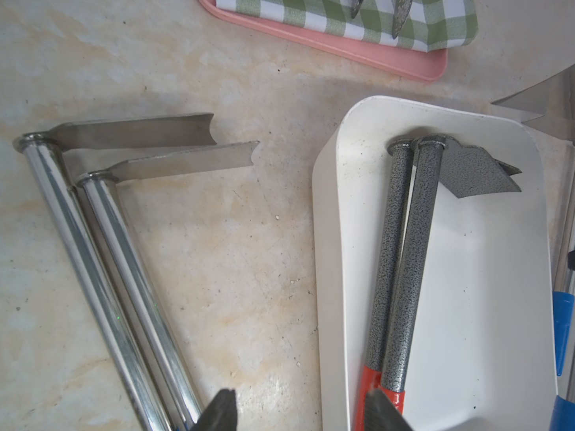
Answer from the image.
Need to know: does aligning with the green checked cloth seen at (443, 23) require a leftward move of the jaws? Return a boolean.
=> False
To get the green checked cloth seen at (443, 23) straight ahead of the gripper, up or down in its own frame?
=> Up
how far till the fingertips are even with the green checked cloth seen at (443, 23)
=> ~13.5 in
